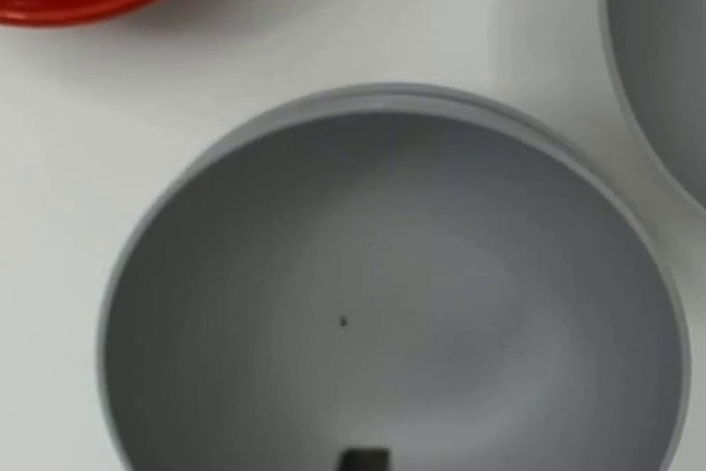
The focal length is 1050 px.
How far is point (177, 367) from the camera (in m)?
0.35
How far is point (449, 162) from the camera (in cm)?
32.8
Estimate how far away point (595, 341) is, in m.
0.33
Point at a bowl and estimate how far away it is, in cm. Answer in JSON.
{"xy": [390, 291], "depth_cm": 35.8}
